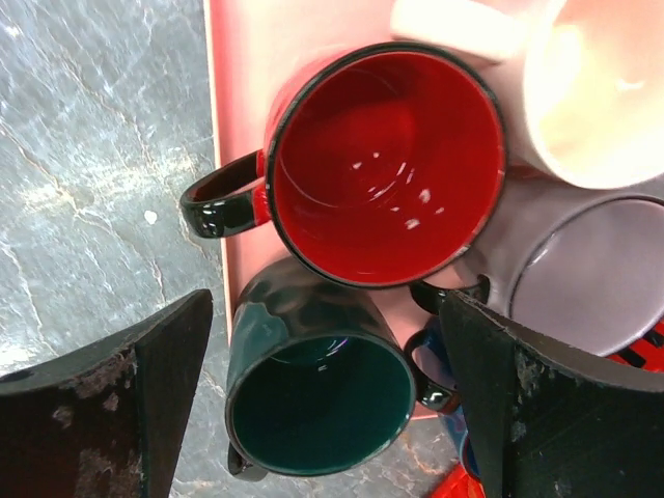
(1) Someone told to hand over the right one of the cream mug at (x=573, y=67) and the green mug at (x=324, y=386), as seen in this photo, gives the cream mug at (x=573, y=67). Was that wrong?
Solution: no
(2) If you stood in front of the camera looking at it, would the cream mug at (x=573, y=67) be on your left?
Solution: yes
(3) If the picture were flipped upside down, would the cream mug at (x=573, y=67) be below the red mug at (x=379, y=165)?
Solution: yes
